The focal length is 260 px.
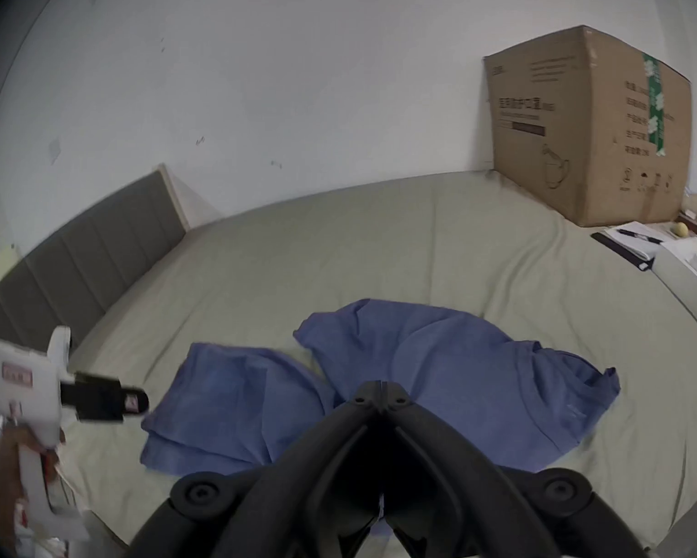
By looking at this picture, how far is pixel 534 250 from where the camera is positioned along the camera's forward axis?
0.416m

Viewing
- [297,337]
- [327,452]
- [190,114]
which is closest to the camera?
[327,452]

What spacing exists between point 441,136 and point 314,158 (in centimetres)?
52.8

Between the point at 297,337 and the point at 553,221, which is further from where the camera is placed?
the point at 553,221

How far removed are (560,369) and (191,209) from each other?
1470 mm

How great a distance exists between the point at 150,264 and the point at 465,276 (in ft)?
3.812

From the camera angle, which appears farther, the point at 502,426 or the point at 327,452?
the point at 502,426

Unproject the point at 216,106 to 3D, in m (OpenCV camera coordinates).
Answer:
(-0.590, -0.729, 0.877)

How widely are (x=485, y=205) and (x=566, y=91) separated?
15.50 inches

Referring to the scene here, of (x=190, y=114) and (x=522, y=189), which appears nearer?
(x=522, y=189)

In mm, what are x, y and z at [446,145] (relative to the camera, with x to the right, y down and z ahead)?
(389, -546, 917)

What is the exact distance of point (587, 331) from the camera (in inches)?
9.76

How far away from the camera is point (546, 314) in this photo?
29.5 cm

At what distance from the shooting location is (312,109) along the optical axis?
885 millimetres

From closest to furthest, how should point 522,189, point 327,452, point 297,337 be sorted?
point 327,452, point 297,337, point 522,189

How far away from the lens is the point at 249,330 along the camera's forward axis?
42.2 centimetres

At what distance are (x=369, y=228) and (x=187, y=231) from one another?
41.20 inches

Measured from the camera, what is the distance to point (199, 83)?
0.810 metres

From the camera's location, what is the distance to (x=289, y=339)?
38.5cm

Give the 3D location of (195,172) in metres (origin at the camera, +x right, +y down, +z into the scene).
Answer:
(-0.743, -0.498, 1.049)

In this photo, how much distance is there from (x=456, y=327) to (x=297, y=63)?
107.0cm

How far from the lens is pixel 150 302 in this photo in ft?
2.033

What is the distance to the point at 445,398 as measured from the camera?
0.226m
